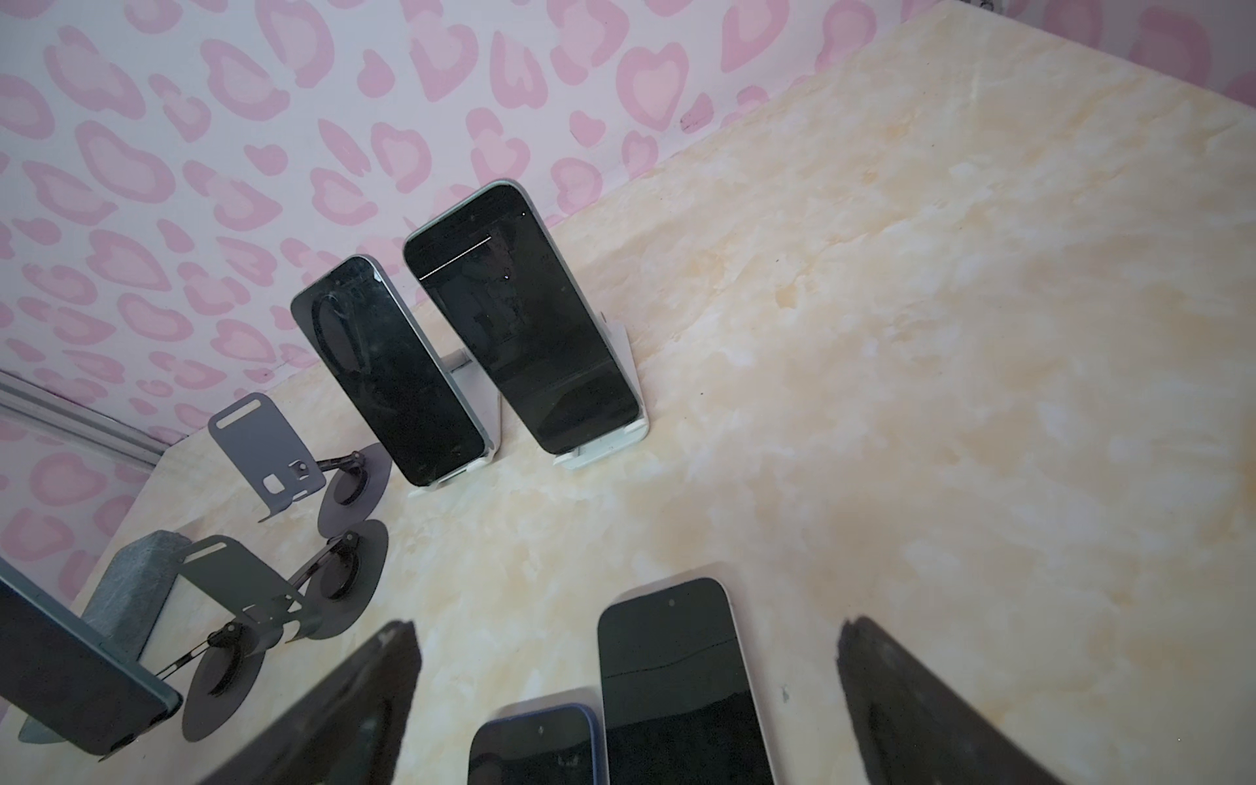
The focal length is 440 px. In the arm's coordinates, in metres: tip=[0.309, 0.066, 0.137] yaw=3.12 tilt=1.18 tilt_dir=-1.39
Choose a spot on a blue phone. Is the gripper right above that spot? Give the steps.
Blue phone: at (538, 748)
Going straight down, the gripper lands at: (756, 705)
Gap right in the picture: about -0.105 m
Gap up in the picture: about -0.012 m
Picture right, in the arm's axes = (cos(yaw), sin(yaw)) = (cos(3.12), sin(3.12)) = (-1.000, 0.022)
Picture up, in the arm's axes = (-sin(yaw), cos(yaw)) = (-0.022, -1.000)
Move = gap right * picture right + gap up * picture up = -0.105 * (-1.000, 0.022) + (-0.012) * (-0.022, -1.000) = (0.105, 0.010) m
Target = tip + move = (0.309, 0.066) + (0.105, 0.010) = (0.414, 0.076) m
Length of the move = sqrt(0.105^2 + 0.010^2) = 0.105 m
Lined up (within 0.02 m)? 0.105 >= 0.02, so no
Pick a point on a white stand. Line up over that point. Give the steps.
White stand: at (630, 434)
Going straight down, the gripper lands at: (756, 705)
Gap right in the picture: about -0.055 m
Gap up in the picture: about 0.136 m
Picture right, in the arm's axes = (cos(yaw), sin(yaw)) = (cos(3.12), sin(3.12)) = (-1.000, 0.022)
Picture up, in the arm's axes = (-sin(yaw), cos(yaw)) = (-0.022, -1.000)
Move = gap right * picture right + gap up * picture up = -0.055 * (-1.000, 0.022) + 0.136 * (-0.022, -1.000) = (0.052, -0.137) m
Target = tip + move = (0.309, 0.066) + (0.052, -0.137) = (0.361, -0.071) m
Length of the move = sqrt(0.052^2 + (-0.137)^2) = 0.147 m
Lined up before the move (within 0.02 m)? 0.147 >= 0.02, so no
